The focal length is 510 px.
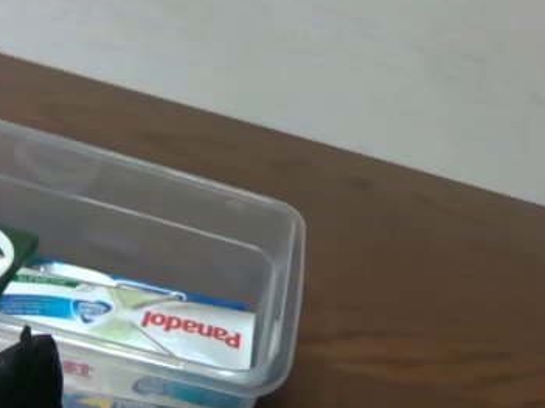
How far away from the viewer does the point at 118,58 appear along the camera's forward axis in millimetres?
589

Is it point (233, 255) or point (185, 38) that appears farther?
point (185, 38)

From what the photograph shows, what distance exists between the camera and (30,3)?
0.57m

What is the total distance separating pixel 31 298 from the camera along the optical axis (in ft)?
0.78

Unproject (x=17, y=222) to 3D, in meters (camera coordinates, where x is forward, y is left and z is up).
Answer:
(0.311, 0.151, -0.011)

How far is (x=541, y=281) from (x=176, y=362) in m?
0.43

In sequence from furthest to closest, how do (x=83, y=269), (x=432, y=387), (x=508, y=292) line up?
1. (x=508, y=292)
2. (x=432, y=387)
3. (x=83, y=269)

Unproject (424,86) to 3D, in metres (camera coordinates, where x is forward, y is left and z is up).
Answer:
(0.574, -0.178, 0.138)

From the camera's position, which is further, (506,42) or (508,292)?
(506,42)

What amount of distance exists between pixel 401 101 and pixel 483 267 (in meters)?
0.22

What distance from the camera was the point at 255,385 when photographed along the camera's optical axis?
0.609 ft

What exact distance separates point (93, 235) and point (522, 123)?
0.51 meters

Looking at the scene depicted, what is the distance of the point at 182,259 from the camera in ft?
1.03

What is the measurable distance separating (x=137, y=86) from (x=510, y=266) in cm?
46.1

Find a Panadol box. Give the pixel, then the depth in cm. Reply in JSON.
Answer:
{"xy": [176, 325], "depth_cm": 24.3}

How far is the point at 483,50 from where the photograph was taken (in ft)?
1.80

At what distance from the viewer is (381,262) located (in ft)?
1.46

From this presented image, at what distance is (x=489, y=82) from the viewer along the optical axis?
0.57 metres
